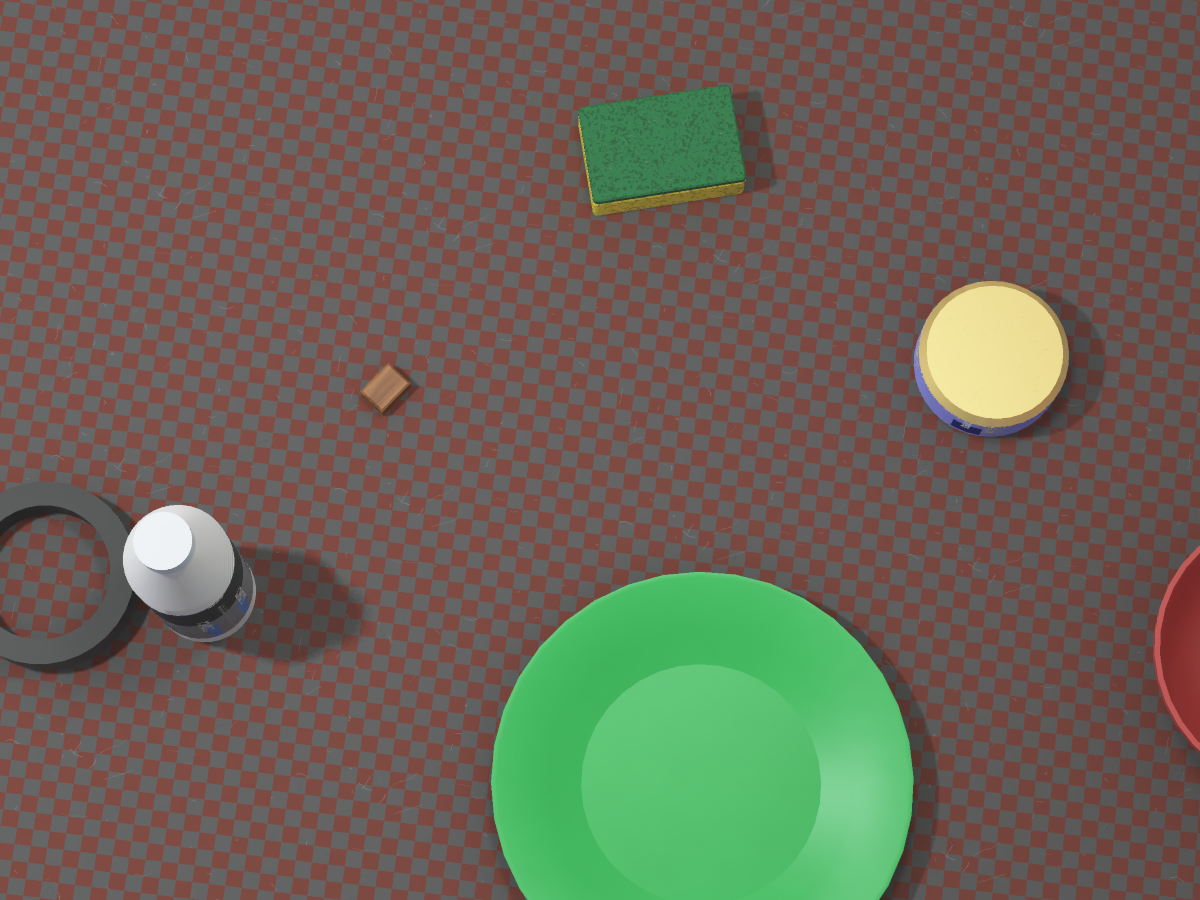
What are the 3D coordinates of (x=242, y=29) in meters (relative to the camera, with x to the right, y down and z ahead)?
(-0.211, -0.248, 1.730)

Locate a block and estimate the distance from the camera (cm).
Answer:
[385, 389], 167.5 cm

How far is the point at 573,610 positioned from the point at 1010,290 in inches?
12.08

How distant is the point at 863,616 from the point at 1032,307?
0.20 metres

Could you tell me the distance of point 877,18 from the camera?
1.73 m

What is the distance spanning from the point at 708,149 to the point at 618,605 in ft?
0.88

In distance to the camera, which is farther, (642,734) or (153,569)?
(642,734)

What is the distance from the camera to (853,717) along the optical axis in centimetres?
163.6

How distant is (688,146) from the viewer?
66.33 inches

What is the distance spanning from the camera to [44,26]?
173.0cm

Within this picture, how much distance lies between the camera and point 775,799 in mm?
1636

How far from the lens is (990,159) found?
1.72 m

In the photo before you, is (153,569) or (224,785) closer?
(153,569)

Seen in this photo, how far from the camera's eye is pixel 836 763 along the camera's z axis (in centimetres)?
163.7

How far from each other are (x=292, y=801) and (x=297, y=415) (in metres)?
0.22

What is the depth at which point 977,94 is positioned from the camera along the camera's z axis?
67.86 inches

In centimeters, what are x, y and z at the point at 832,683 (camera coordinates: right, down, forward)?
(13.0, 13.0, 164.0)
